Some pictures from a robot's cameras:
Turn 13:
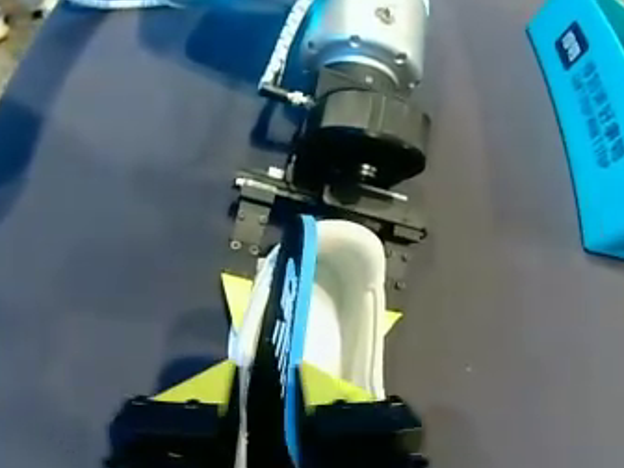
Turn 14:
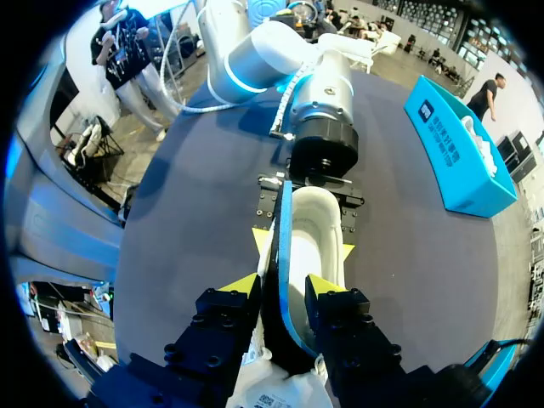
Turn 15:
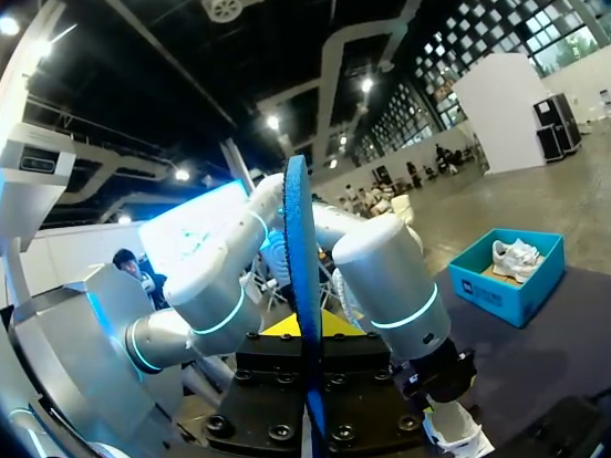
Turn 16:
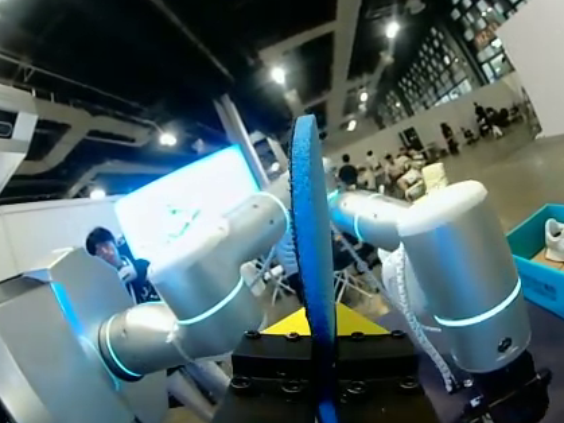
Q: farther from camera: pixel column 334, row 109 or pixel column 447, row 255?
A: pixel column 334, row 109
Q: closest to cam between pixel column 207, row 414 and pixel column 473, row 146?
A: pixel column 207, row 414
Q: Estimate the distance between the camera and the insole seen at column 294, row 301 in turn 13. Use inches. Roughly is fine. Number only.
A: 5
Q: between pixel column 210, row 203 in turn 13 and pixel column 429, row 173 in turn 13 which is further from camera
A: pixel column 429, row 173 in turn 13
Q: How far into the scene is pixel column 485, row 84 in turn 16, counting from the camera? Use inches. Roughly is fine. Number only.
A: 211
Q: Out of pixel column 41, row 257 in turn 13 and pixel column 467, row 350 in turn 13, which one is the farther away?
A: pixel column 467, row 350 in turn 13
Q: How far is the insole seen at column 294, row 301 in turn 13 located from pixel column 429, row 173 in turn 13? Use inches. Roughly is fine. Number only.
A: 10
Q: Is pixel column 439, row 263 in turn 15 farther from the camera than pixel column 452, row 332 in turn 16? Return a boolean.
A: true
